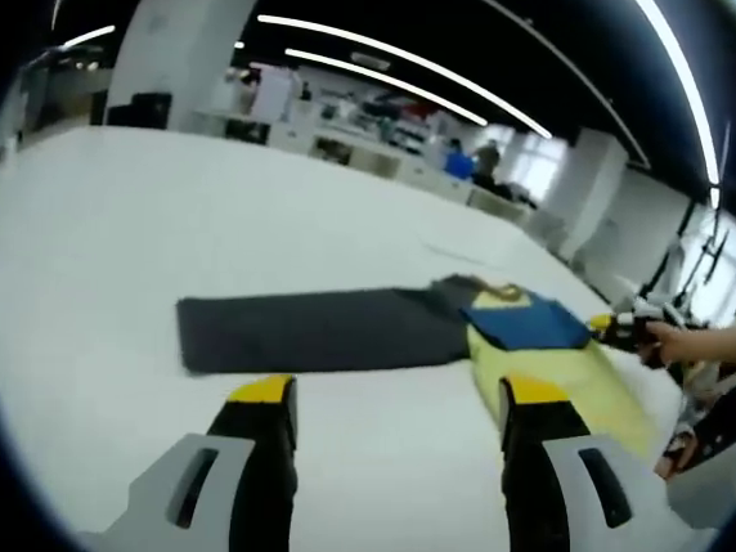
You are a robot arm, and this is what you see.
Please determine how far apart the spot at 358,313 and the spot at 456,212 are. [centimetres]
Answer:
76.8 centimetres
Kindly provide the distance between the spot at 447,202 and the spot at 404,465. [centimetres]
Answer:
103.2 centimetres
What is the direct line distance between the spot at 348,426 and the spot at 345,336 in centimetres?
Answer:
10.0 centimetres
